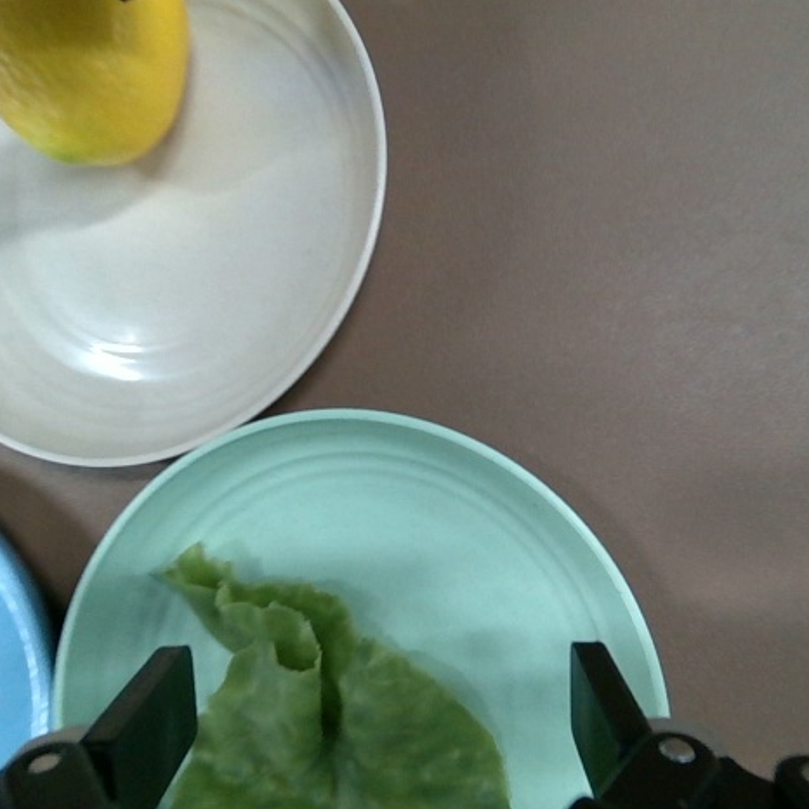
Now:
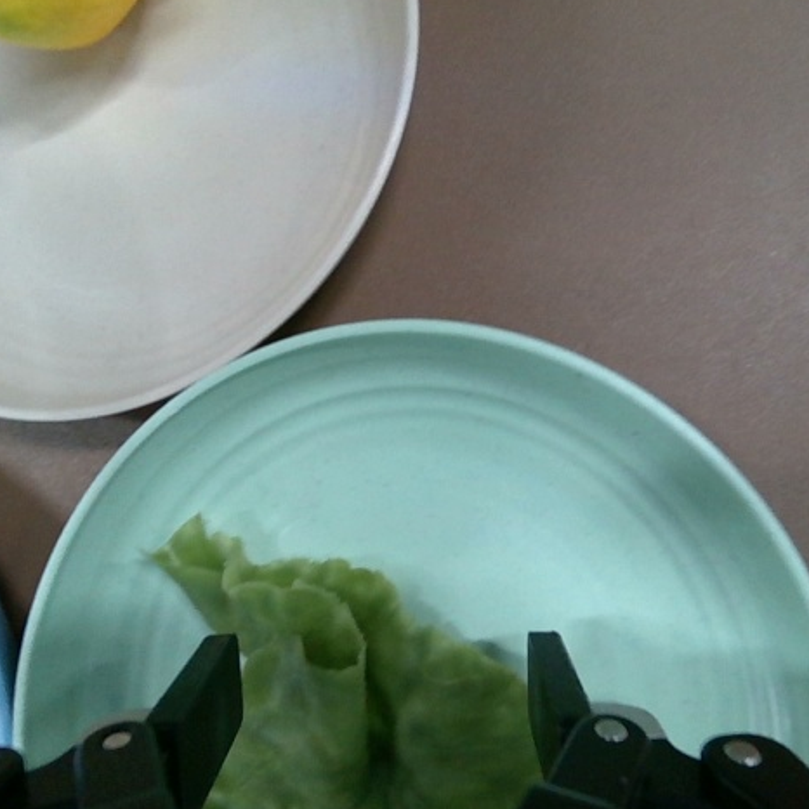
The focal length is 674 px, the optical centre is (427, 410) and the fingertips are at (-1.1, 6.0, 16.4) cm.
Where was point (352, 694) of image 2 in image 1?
[309, 689]
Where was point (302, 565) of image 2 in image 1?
[278, 585]
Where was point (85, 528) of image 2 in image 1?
[112, 551]
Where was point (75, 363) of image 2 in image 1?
[104, 412]
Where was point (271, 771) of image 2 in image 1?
[249, 740]
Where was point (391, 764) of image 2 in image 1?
[338, 740]
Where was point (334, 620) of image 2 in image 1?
[299, 633]
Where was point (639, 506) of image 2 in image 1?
[536, 555]
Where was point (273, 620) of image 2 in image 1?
[253, 629]
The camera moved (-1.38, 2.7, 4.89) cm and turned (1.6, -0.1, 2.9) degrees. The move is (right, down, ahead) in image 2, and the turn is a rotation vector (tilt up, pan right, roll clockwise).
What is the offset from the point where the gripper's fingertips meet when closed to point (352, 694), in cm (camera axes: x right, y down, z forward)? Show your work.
Match in image 1: (309, 689)
Lens distortion: small
Without the rotation = (309, 689) rotated by (-1.6, 0.1, -2.9) degrees = (324, 717)
Parallax in x = 324 - 352 = -28 px
Pixels from centre = 324 - 427 = -103 px
Depth = (focal length * move right - pixels from centre * move ahead) / parallax = (674 * (-1.38) - (-103) * 4.89) / (-28) = (-930.12 - (-503.67)) / (-28) = -426.45 / (-28) = 15.2 cm
Right of the camera = (x - centre x) * depth / focal length = (352 - 427) * 15.2 / 674 = -1.7 cm
Down from the camera = (y - centre y) * depth / focal length = (694 - 410) * 15.2 / 674 = 6.4 cm
From the fingertips = (right, down, depth) - fingertips = (-1.7, 6.4, 15.2) - (-1.1, 6.0, 16.4) = (-0.6, 0.4, -1.2) cm
Between the fingers? yes
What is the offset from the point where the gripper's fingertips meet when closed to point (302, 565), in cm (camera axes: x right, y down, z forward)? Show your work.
Match in image 1: (278, 585)
Lens distortion: small
Without the rotation = (278, 585) rotated by (-1.6, 0.1, -2.9) degrees = (288, 613)
Parallax in y = 613 - 565 = 48 px
Pixels from centre = 613 - 410 = 203 px
Depth = (focal length * move down - pixels from centre * move ahead) / parallax = (674 * 2.7 - 203 * 4.89) / 48 = (1819.8 - 992.67) / 48 = 827.13 / 48 = 17.2 cm
Right of the camera = (x - centre x) * depth / focal length = (302 - 427) * 17.2 / 674 = -3.2 cm
Down from the camera = (y - centre y) * depth / focal length = (565 - 410) * 17.2 / 674 = 4.0 cm
From the fingertips = (right, down, depth) - fingertips = (-3.2, 4.0, 17.2) - (-1.1, 6.0, 16.4) = (-2.1, -2.0, 0.8) cm
Between the fingers? no
